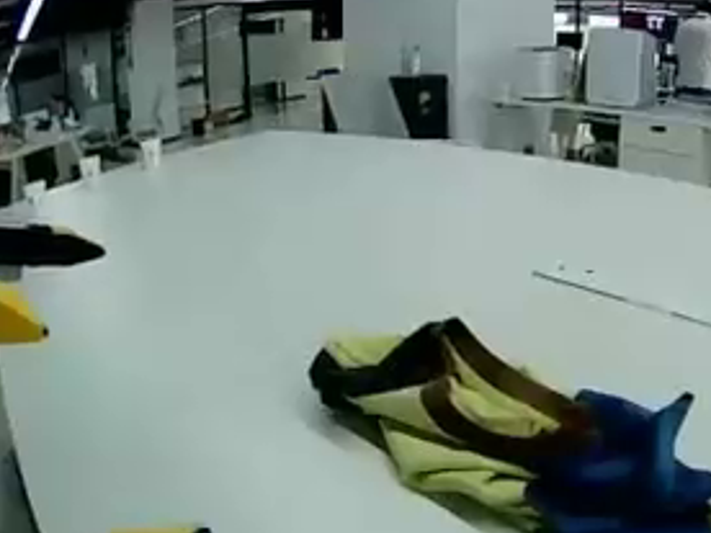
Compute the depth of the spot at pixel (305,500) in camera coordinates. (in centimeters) 33.3 cm
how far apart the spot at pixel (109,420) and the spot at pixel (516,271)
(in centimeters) 48.3 cm
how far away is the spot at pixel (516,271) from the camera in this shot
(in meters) 0.637 m
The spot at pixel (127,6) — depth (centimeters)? 573.6 cm
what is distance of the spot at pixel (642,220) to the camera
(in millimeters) 779 mm
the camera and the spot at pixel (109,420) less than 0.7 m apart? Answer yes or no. Yes
